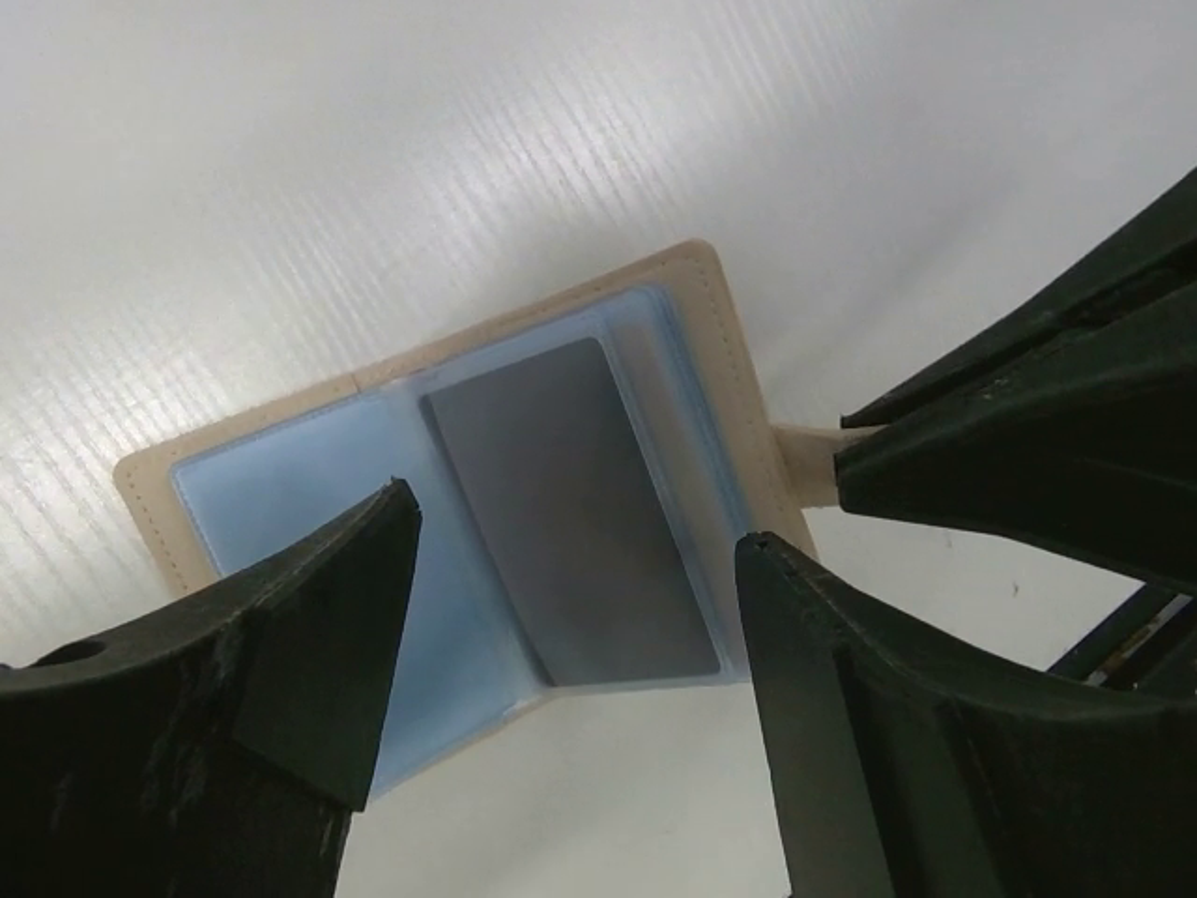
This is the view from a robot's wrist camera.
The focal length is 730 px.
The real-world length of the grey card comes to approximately 0.082 metres.
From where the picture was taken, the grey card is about 0.168 metres away.
